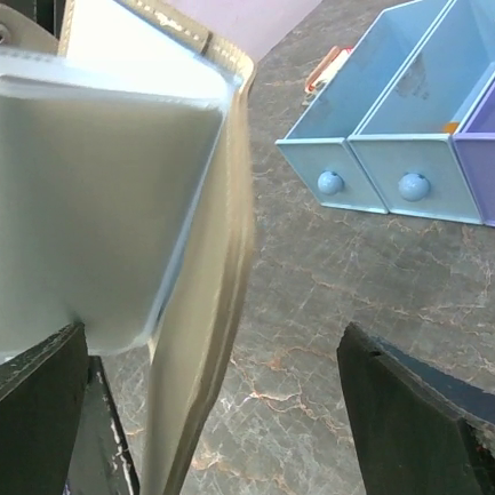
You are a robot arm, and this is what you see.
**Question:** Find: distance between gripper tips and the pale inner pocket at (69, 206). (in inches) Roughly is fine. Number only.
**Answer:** 2

